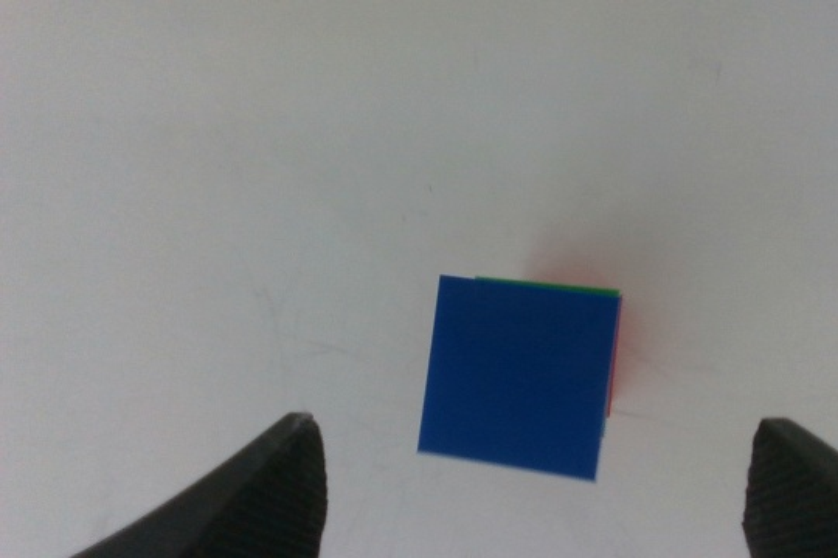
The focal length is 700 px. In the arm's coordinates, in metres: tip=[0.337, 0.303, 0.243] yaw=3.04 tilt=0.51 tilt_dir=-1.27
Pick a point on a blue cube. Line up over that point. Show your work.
Blue cube: at (515, 374)
Where the gripper would land: (582, 423)
Gap right in the picture ≈ -0.018 m
Gap up in the picture ≈ 0.013 m
Picture right, in the arm's axes = (cos(yaw), sin(yaw)) = (cos(3.04), sin(3.04)) = (-0.995, 0.101)
Picture up, in the arm's axes = (-sin(yaw), cos(yaw)) = (-0.101, -0.995)
Move = gap right × picture right + gap up × picture up = -0.018 × (-0.995, 0.101) + 0.013 × (-0.101, -0.995) = (0.017, -0.015) m
New position = tip + move = (0.337, 0.303) + (0.017, -0.015) = (0.354, 0.288) m
Length of the move = √(0.017² + (-0.015)²) = 0.023 m
Lined up to begin with (within 0.02 m)? 0.023 ≥ 0.02, so no
